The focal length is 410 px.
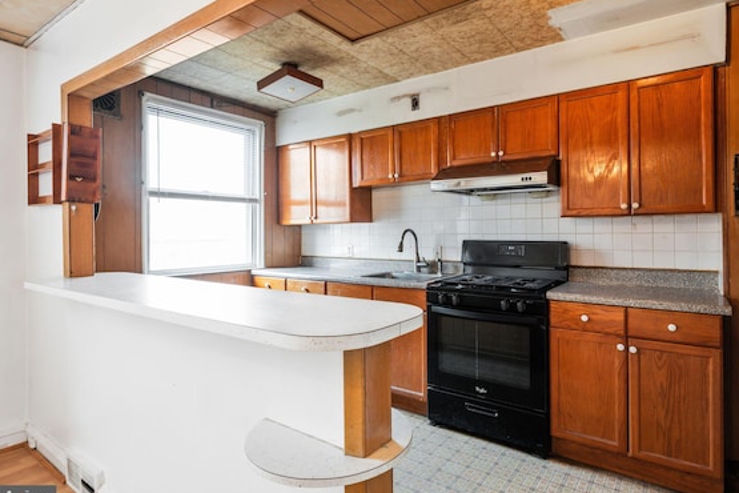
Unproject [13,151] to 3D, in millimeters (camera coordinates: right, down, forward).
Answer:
(-2332, -633, 2773)

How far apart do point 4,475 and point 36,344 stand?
0.73 m

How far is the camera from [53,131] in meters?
2.37

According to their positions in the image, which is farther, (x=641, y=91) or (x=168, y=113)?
(x=168, y=113)

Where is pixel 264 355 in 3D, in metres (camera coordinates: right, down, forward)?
(-0.33, 0.35, 1.33)

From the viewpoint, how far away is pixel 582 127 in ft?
8.19

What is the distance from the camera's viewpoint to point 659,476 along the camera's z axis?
6.81 ft

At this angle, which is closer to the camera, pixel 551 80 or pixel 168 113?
pixel 551 80

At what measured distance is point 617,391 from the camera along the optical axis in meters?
2.15

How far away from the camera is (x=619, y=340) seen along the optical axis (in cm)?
212

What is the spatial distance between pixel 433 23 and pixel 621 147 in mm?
1356

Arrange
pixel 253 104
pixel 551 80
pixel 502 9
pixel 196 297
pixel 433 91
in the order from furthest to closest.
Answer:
1. pixel 253 104
2. pixel 433 91
3. pixel 551 80
4. pixel 502 9
5. pixel 196 297

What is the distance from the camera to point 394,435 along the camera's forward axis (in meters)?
1.15

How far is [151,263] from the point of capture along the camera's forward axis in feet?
11.0

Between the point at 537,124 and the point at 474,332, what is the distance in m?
1.46

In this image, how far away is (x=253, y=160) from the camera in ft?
13.4

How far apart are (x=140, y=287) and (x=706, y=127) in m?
3.00

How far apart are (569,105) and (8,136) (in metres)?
3.66

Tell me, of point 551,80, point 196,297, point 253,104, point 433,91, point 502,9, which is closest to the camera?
point 196,297

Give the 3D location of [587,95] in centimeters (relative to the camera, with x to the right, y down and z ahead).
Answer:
(139, -96, 246)

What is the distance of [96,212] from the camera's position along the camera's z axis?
9.69 ft

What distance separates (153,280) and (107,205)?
4.32ft

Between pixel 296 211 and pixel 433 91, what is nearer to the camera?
pixel 433 91
